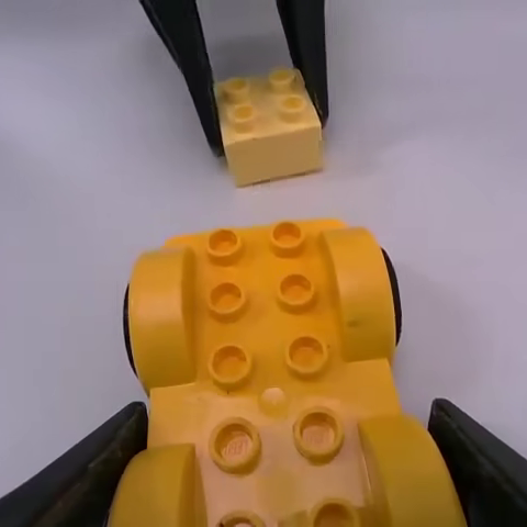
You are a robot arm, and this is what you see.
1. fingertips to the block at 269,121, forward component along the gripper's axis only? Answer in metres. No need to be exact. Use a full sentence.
The forward offset of the block at 269,121 from the gripper's fingertips along the gripper's pointing direction is 0.08 m.
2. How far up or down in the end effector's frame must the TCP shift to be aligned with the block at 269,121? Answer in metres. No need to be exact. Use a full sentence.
In the gripper's own frame, the vertical correction needed to align with the block at 269,121 is 0.05 m up.
